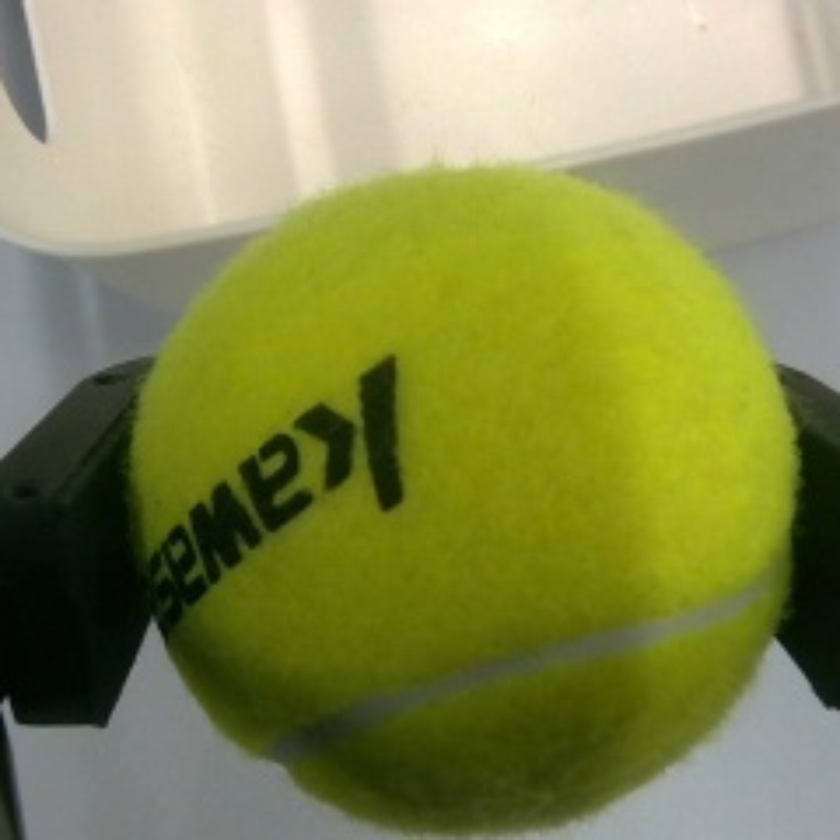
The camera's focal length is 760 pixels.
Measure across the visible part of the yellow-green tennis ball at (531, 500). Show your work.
Actual size ≈ 6.4 cm
Edges: (134, 500), (792, 500)
Size in pixels = 792 - 134 = 658 px
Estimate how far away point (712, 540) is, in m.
0.063
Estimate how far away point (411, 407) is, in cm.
6.1
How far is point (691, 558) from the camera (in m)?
0.062
